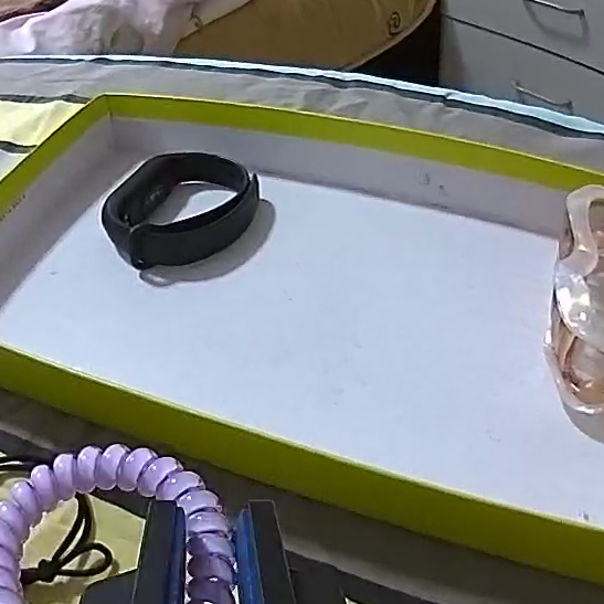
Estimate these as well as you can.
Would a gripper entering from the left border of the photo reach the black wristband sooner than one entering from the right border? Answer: yes
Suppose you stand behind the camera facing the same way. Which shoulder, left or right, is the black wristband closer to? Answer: left
